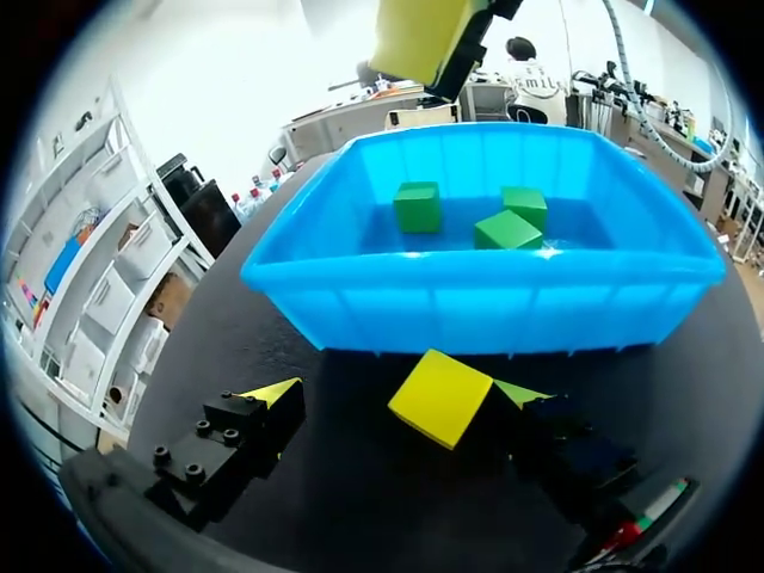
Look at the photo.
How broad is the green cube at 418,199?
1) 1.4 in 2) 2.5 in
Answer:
1
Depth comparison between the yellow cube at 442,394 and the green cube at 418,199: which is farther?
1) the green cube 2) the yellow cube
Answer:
1
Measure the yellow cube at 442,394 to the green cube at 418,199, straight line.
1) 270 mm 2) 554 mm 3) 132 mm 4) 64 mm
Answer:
3
